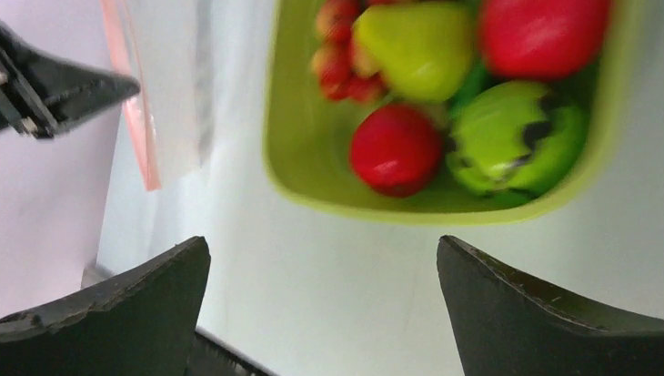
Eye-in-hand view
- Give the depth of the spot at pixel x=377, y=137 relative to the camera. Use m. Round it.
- Around 0.30 m.
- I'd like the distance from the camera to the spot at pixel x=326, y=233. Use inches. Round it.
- Around 16 in.
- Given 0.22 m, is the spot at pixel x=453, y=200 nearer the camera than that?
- No.
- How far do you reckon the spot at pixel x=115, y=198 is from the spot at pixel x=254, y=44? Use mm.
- Around 433 mm.
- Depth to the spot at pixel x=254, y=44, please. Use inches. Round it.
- Around 21 in.
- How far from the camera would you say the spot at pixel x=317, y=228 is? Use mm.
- Around 419 mm.
